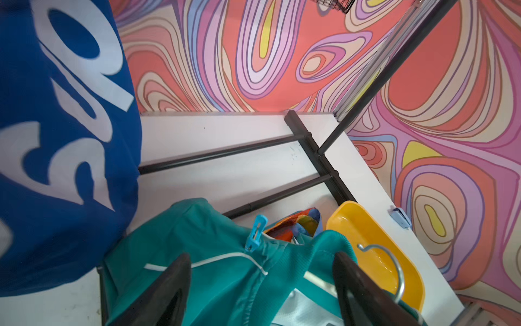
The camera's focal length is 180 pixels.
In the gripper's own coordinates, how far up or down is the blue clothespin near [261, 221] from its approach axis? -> Down: 1.6 in.
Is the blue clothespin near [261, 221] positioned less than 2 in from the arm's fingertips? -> No.
